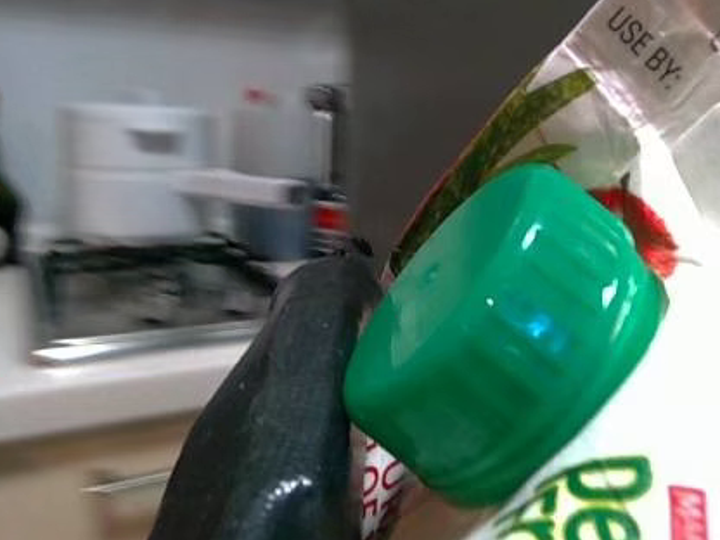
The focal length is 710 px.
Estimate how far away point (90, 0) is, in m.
0.994
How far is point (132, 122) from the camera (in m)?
0.831
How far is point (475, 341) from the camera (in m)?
0.062
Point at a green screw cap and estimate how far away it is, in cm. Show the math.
Position in the image: (520, 315)
Endpoints: (400, 459), (608, 211)
Apparent span = √((608 - 400)² + (459 - 211)²) = 324 px
Actual span ≈ 3.0 cm
Distance from the camera = focal length · actual span / apparent span = 710 · 3.0 / 324 = 6.6 cm
